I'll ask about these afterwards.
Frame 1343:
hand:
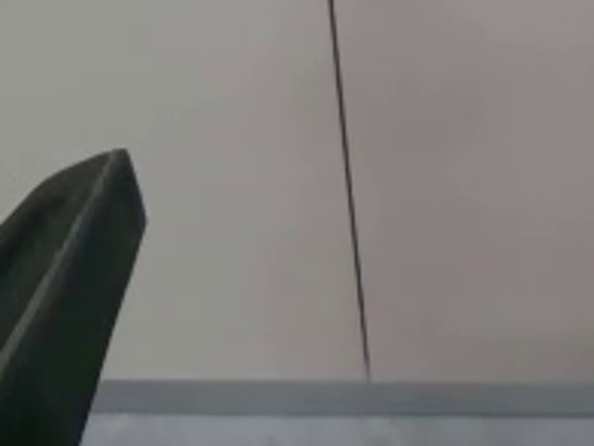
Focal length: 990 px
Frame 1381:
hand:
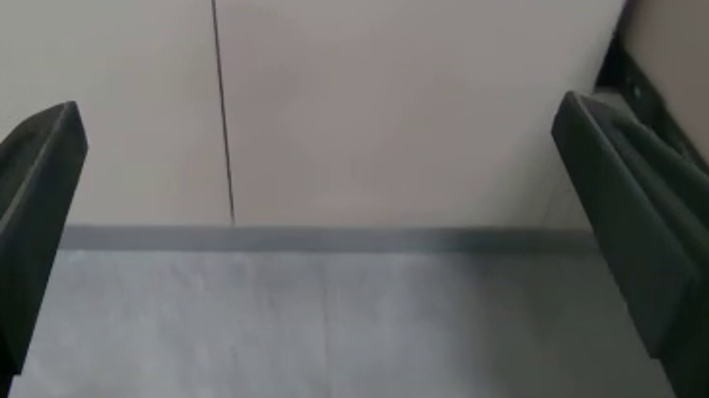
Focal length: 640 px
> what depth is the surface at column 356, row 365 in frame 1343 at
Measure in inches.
Around 31.7 inches.
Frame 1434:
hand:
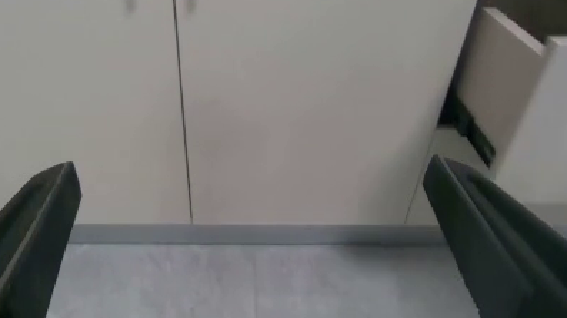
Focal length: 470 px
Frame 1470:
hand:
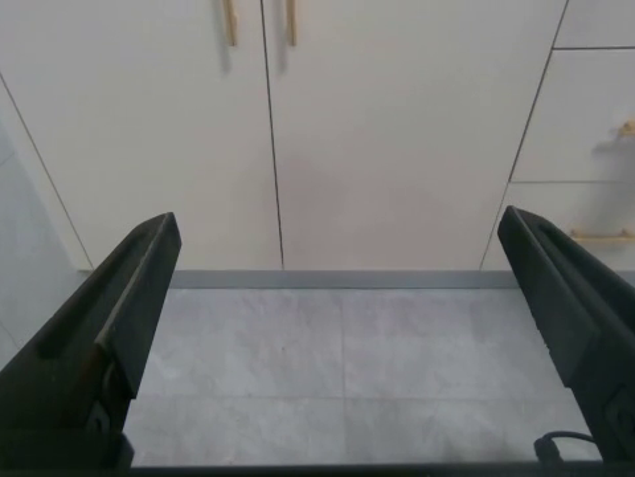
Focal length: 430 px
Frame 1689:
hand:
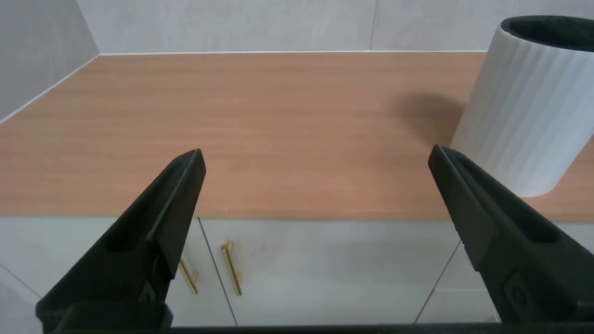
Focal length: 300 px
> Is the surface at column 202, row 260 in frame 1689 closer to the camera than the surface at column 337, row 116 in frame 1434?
Yes.
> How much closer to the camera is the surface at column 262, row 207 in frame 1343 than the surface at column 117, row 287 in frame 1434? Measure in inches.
7.1 inches.
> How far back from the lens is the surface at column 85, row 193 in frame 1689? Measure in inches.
Around 16.9 inches.
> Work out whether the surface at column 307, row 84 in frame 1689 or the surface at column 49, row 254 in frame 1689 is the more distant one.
The surface at column 307, row 84 in frame 1689.
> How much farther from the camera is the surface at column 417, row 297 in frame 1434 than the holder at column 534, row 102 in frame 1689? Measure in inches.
23.3 inches.
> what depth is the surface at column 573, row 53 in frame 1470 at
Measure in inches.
Around 24.6 inches.
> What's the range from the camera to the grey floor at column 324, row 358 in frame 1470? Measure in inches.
Around 34.6 inches.
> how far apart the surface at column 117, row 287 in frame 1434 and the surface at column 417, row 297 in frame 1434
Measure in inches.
Around 23.4 inches.
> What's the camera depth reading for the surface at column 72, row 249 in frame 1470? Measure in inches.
Around 33.4 inches.
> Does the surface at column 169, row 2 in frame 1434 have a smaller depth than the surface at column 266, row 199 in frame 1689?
No.
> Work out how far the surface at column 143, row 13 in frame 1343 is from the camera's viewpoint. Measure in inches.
Around 23.8 inches.
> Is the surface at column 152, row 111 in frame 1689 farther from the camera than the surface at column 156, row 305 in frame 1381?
No.
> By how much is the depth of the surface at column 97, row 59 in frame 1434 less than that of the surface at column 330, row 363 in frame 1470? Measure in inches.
8.0 inches.
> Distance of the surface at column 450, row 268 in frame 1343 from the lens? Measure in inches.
Around 28.4 inches.
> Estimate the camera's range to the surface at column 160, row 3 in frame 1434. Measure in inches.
Around 24.8 inches.
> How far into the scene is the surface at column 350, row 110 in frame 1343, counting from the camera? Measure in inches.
Around 25.0 inches.
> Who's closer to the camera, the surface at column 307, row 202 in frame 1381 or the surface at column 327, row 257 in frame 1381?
The surface at column 307, row 202 in frame 1381.
